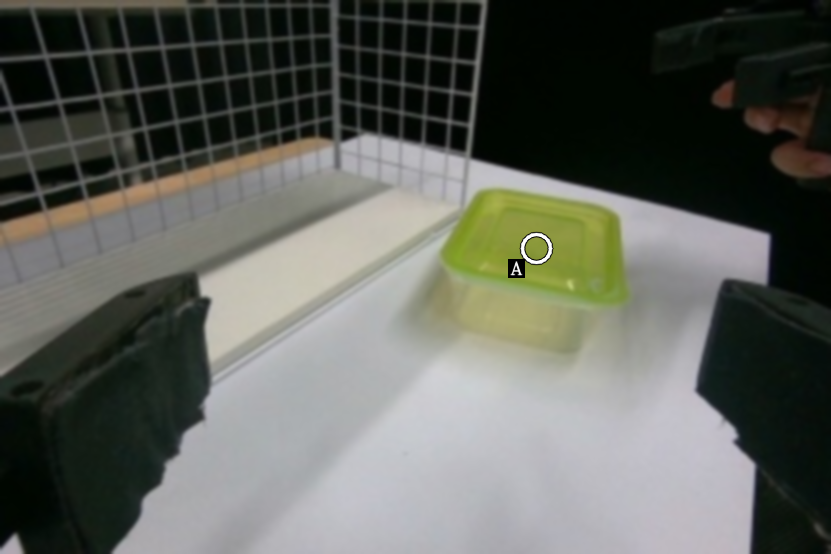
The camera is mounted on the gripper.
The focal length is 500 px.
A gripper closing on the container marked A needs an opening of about 11.0 centimeters.
